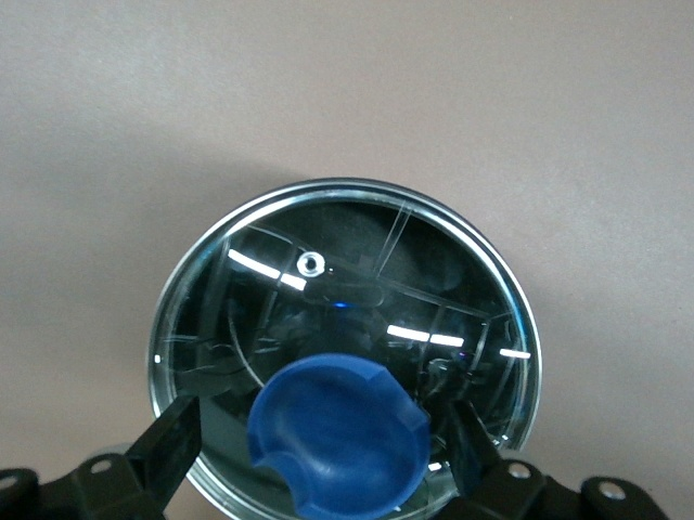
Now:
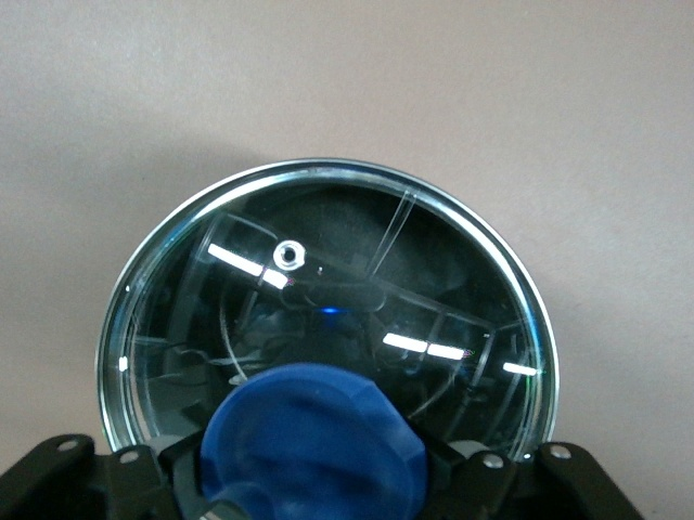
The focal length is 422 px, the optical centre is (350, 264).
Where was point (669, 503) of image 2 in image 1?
[664, 480]
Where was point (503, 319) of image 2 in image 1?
[497, 309]
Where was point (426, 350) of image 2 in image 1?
[429, 339]
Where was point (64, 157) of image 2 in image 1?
[74, 171]
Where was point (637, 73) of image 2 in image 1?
[619, 71]
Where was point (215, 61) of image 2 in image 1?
[215, 74]
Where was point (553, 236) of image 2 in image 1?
[545, 230]
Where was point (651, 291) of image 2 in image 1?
[640, 280]
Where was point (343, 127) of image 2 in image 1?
[340, 133]
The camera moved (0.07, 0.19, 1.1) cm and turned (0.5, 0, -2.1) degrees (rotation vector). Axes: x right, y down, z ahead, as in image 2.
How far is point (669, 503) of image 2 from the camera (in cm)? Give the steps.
Match in image 1: (664, 480)
Lens distortion: small
Without the rotation = (664, 480) rotated by (-0.5, 0, 2.1) degrees = (657, 496)
Shift in x = 657 − 669 = -12 px
Pixels from centre = 657 − 350 = 307 px
Depth = (focal length × move right − pixels from centre × move ahead) / shift = (422 × 0.07 − 307 × 1.1) / (-12) = (29.54 − 337.7) / (-12) = -308.16 / (-12) = 25.7 cm
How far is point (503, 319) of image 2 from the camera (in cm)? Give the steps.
Match in image 1: (497, 309)
Lens distortion: small
Without the rotation = (497, 309) rotated by (-0.5, 0, 2.1) degrees = (495, 318)
Shift in x = 495 − 503 = -8 px, too small to triangulate
Depth by eye ≈ 16.9 cm
